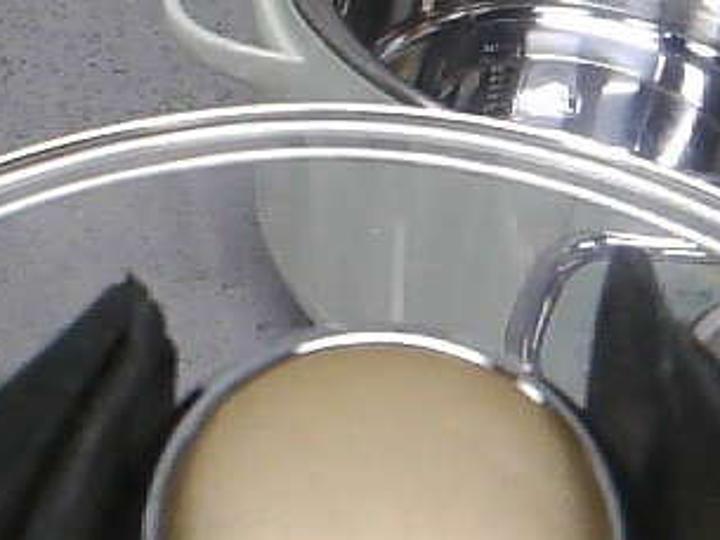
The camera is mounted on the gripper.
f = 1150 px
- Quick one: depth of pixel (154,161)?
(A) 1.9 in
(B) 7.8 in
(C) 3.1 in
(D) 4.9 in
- (B)
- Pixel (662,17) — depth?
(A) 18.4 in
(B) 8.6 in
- (A)
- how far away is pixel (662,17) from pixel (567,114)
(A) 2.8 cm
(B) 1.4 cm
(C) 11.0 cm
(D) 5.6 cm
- (D)
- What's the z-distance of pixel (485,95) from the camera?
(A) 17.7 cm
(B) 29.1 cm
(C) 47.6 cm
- (C)
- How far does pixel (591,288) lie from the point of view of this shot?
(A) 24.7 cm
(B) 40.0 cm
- (A)
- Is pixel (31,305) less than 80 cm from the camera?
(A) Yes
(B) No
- (A)
